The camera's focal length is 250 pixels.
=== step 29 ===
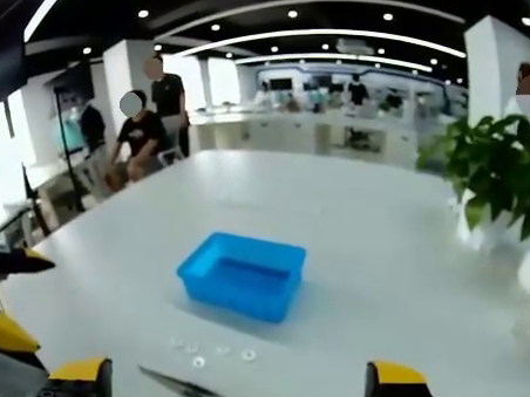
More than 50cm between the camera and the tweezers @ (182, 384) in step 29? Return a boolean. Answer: False
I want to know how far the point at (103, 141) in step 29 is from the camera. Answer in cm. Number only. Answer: 202
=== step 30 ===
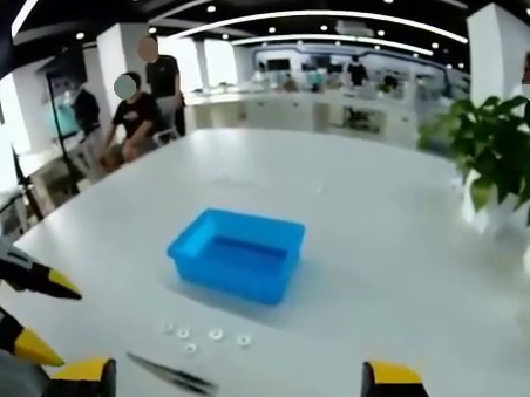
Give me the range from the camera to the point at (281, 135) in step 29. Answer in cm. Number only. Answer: 265
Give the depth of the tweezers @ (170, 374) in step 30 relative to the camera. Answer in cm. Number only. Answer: 20
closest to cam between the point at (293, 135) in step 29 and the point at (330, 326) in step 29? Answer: point at (330, 326) in step 29
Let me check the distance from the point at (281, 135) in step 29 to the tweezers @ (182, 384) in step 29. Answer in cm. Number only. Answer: 261
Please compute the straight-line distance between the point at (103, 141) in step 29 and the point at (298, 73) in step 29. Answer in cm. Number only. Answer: 429
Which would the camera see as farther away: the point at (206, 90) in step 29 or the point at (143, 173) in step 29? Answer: point at (206, 90) in step 29
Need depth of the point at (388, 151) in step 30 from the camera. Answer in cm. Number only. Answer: 85
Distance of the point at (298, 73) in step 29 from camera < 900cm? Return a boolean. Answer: True
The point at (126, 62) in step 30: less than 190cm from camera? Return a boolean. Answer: False
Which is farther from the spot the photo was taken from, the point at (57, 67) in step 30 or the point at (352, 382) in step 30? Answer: point at (57, 67) in step 30
